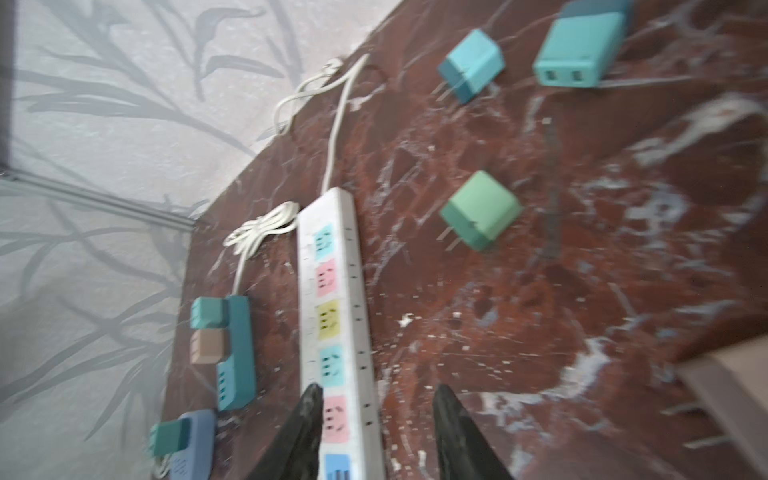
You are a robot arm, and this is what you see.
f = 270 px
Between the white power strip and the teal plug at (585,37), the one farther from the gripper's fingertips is the teal plug.
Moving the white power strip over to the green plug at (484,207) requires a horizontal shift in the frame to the right.
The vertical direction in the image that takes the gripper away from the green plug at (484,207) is down.
